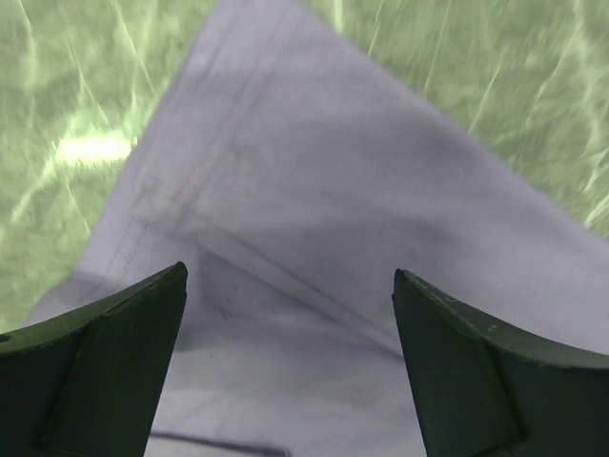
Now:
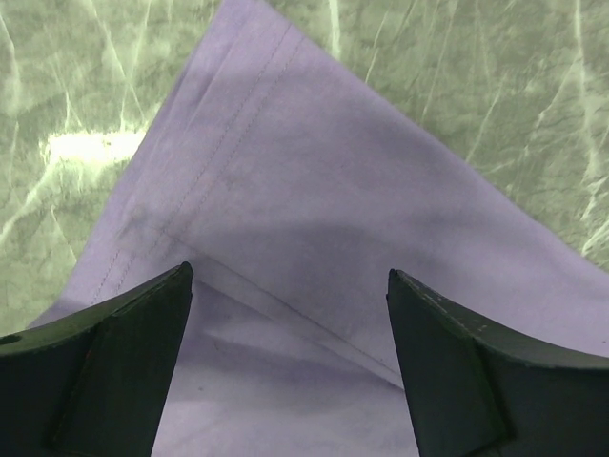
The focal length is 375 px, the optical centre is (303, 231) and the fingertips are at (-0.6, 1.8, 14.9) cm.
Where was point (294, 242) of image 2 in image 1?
[301, 212]
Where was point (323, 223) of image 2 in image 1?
[329, 194]
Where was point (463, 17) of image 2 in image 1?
out of view
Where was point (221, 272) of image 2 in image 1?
[230, 242]
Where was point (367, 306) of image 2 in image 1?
[372, 277]
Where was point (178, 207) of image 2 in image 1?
[188, 178]
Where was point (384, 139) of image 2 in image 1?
[387, 112]
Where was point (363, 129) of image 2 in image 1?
[366, 102]
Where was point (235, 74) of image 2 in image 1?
[242, 49]
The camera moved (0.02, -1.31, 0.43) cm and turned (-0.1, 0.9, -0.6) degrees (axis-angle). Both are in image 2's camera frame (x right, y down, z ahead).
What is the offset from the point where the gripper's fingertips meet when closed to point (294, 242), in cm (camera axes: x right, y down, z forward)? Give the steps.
Match in image 1: (301, 212)
Lens distortion: small
Corrected for the turn = (301, 212) rotated by (0.1, -0.9, 0.6) degrees = (295, 211)
Parallax in y = 211 - 242 = -31 px
Pixels from centre = 211 - 231 = -20 px
Depth = (focal length × move down - pixels from centre × move ahead) / parallax = (375 × (-1.31) - (-20) × 0.43) / (-31) = (-491.25 - (-8.6)) / (-31) = -482.65 / (-31) = 15.6 cm
Right of the camera = (x - centre x) × depth / focal length = (294 - 303) × 15.6 / 375 = -0.4 cm
Down from the camera = (y - centre y) × depth / focal length = (242 - 231) × 15.6 / 375 = 0.5 cm
Offset = (right, down, depth) - fingertips = (-0.4, 0.5, 15.6) - (-0.6, 1.8, 14.9) = (0.2, -1.3, 0.7) cm
If I closed now, would that point be between the fingertips? maybe
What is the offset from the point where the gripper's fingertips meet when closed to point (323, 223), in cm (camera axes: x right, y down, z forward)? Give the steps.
Match in image 1: (329, 194)
Lens distortion: small
Corrected for the turn = (329, 194) rotated by (0.1, -0.9, 0.6) degrees = (323, 194)
Parallax in y = 194 - 223 = -29 px
Pixels from centre = 194 - 231 = -37 px
Depth = (focal length × move down - pixels from centre × move ahead) / parallax = (375 × (-1.31) - (-37) × 0.43) / (-29) = (-491.25 - (-15.91)) / (-29) = -475.34 / (-29) = 16.4 cm
Right of the camera = (x - centre x) × depth / focal length = (323 - 303) × 16.4 / 375 = 0.9 cm
Down from the camera = (y - centre y) × depth / focal length = (223 - 231) × 16.4 / 375 = -0.3 cm
Offset = (right, down, depth) - fingertips = (0.9, -0.3, 16.4) - (-0.6, 1.8, 14.9) = (1.5, -2.1, 1.5) cm
If I closed now, would that point be between the fingertips? no
